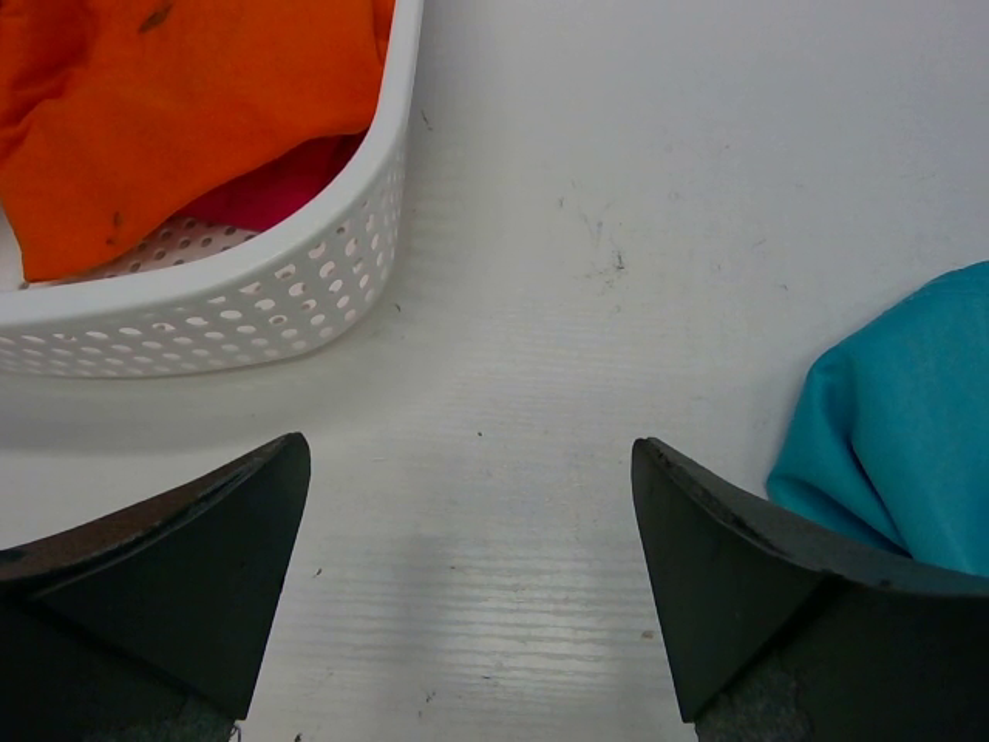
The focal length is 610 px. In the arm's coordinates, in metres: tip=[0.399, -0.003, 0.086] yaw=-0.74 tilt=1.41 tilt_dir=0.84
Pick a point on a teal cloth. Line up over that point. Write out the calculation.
Teal cloth: at (884, 456)
Spot straight below the gripper: (496, 531)
Error right in the image ≈ 0.123 m
Error up in the image ≈ 0.014 m
Image right, in the arm's axes = (cos(yaw), sin(yaw)) = (cos(-0.74), sin(-0.74)) = (0.738, -0.674)
Image up, in the arm's axes = (-sin(yaw), cos(yaw)) = (0.674, 0.738)
Move = error right * image right + error up * image up = 0.123 * (0.738, -0.674) + 0.014 * (0.674, 0.738) = (0.100, -0.073) m
Goal = tip + move = (0.399, -0.003) + (0.100, -0.073) = (0.499, -0.076) m
Length of the move = sqrt(0.100^2 + (-0.073)^2) = 0.124 m
Already lined up (within 0.02 m)? 0.124 >= 0.02, so no
